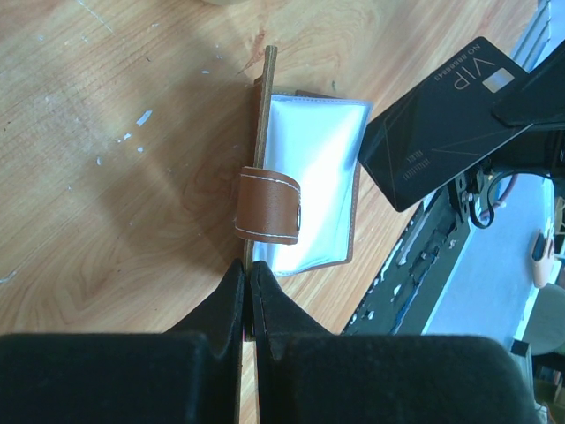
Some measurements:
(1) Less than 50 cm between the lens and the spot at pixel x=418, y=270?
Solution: Yes.
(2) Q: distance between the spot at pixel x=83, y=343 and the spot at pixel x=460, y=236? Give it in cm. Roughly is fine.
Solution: 46
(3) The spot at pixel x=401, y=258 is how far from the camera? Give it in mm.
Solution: 350
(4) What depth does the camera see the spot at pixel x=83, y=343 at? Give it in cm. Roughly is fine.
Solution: 3
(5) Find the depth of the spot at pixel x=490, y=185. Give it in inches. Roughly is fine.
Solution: 18
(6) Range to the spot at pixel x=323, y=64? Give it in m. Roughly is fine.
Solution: 0.23
